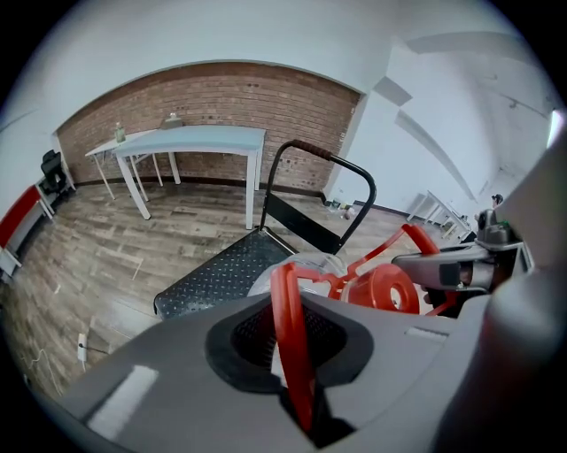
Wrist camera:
Measured point to point, point (229, 144) and the cart deck at (221, 277) are 76.1 cm apart.
Measured point to point, point (251, 215) and point (221, 117) are 111.0 cm apart.
Measured point to point, point (371, 130) and point (333, 112) are 44.6 cm apart.
Measured point to point, point (381, 178) and point (247, 145) are 193.2 cm apart.
Measured from the camera, the cart deck at (221, 277) is 68.6 cm away.
In camera coordinates, point (247, 145) has a depth of 68.3 cm.
